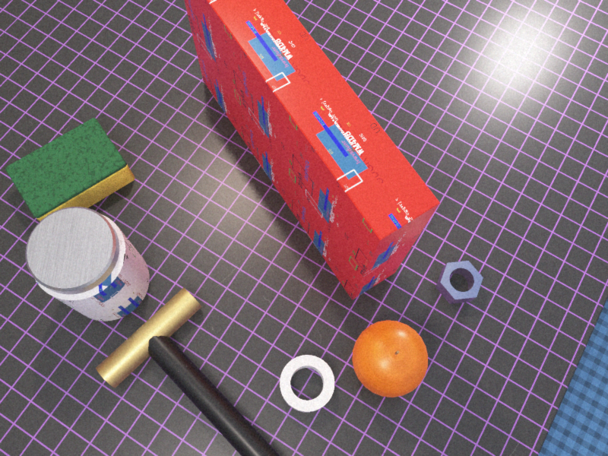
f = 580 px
Depth-wise, the box located at (x=311, y=137) or the nut located at (x=469, y=276): which comes first? Tell me briefly.
Answer: The box is closer to the camera.
What's the straight distance from the sponge located at (x=71, y=171) over to the box located at (x=311, y=137) in cm? Tell me briefly.
Answer: Close to 28.7 centimeters.
In the actual world, the nut located at (x=469, y=276) is how far from the point at (x=296, y=265) in cm? Tell me briefly.
Answer: Around 17.9 centimeters, point to point.
Say the depth of the point at (x=372, y=365). [cm] Tell me briefly.
Answer: About 51.2 centimeters from the camera.
From where the camera stands, is the point at (x=400, y=209) or the sponge located at (x=71, y=171) closer? Tell me briefly.
Answer: The closer one is the point at (x=400, y=209).
I want to know how far the point at (x=539, y=372) is from the camera. [cm] Tell me briefly.
Answer: It's 57.2 centimeters away.
Tell me the distance from the viewpoint to the point at (x=296, y=265). [cm] Tell me briefly.
Answer: Close to 60.3 centimeters.
Need depth of the point at (x=467, y=277) from the camera. [cm] Tell me briefly.
Answer: 59.7 centimeters.
